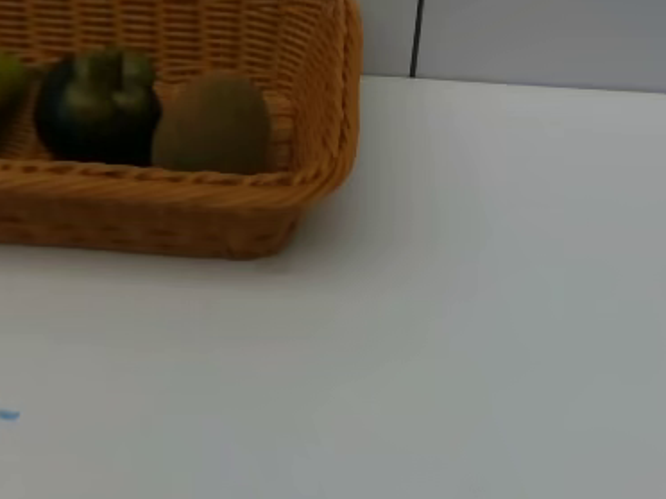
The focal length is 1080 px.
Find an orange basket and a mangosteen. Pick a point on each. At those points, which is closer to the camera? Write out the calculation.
Orange basket: pixel (285, 29), depth ≈ 65.2 cm
Mangosteen: pixel (97, 104), depth ≈ 55.6 cm
Comparison: 55.6 < 65.2
Closer: mangosteen
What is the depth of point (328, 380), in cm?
53.4
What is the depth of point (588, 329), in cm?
56.8
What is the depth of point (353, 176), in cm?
65.1
